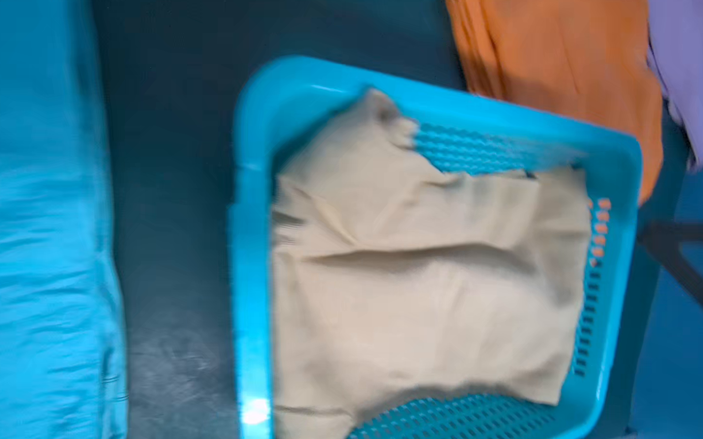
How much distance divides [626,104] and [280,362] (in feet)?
1.534

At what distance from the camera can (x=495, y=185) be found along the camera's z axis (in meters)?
0.294

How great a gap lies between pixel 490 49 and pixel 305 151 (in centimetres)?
22.9

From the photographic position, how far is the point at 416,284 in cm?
26.8

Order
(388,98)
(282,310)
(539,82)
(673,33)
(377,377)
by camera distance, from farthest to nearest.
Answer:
1. (673,33)
2. (539,82)
3. (377,377)
4. (282,310)
5. (388,98)

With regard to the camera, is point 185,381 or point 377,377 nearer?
point 185,381

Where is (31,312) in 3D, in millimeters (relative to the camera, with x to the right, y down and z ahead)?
(-179, 48, 169)

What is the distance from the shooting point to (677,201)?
57.6 centimetres

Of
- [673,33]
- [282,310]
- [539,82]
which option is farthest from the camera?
[673,33]

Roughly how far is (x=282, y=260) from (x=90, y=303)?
0.379 ft

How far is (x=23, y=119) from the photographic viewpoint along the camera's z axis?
0.169 m

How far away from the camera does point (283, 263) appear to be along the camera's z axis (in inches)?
8.44

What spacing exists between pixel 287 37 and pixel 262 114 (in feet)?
0.439

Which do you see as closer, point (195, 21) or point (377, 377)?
point (195, 21)

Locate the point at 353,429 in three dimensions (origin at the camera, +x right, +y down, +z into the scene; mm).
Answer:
(2, 166, 258)

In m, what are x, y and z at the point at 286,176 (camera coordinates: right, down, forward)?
(-0.039, -0.023, 0.196)

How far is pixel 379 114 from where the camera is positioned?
0.587ft

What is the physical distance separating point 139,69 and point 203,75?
0.125 ft

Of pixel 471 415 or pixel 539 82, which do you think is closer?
pixel 471 415

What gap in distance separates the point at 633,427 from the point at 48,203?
888mm

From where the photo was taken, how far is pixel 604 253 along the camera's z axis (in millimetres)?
318

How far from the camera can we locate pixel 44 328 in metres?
0.172

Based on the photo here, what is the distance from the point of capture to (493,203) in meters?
0.297
